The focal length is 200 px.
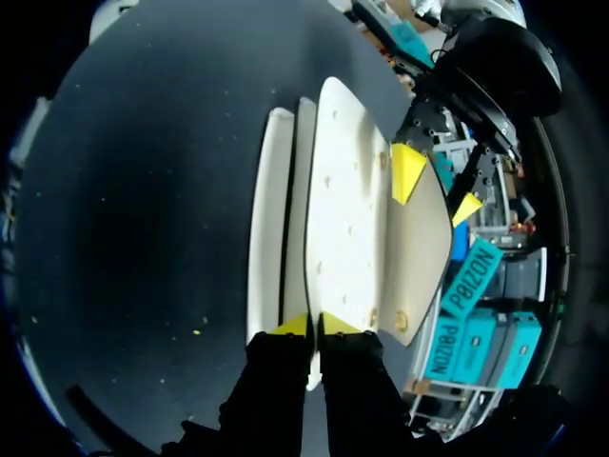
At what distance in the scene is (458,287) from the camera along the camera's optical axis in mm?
693

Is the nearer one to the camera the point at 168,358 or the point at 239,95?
the point at 168,358

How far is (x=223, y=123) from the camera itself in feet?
0.370

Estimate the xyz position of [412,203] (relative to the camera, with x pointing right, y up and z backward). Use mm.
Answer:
(71, 24, -133)

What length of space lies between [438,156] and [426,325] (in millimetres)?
1950

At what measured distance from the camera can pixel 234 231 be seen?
123mm

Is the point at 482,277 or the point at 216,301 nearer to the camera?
the point at 216,301

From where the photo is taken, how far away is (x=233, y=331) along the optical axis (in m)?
0.118

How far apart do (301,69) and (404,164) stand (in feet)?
0.524

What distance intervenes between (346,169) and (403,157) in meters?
0.040

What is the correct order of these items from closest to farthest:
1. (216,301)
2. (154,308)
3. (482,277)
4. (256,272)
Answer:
(154,308)
(216,301)
(256,272)
(482,277)

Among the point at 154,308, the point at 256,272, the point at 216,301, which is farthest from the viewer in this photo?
the point at 256,272

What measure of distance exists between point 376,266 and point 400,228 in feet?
0.123

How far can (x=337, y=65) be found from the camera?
8.47 inches

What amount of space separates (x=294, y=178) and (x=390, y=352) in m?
0.351

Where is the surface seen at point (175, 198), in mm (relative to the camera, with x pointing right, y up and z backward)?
(-80, 22, -94)

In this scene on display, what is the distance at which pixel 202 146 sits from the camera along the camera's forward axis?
104 mm

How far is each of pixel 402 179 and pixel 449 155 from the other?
113.38 inches

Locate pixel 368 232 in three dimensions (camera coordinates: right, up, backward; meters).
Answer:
(0.041, 0.003, -0.148)

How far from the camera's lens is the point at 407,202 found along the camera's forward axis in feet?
0.451

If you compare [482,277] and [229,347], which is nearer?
[229,347]

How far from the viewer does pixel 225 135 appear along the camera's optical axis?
115mm

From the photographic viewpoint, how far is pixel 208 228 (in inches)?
4.33
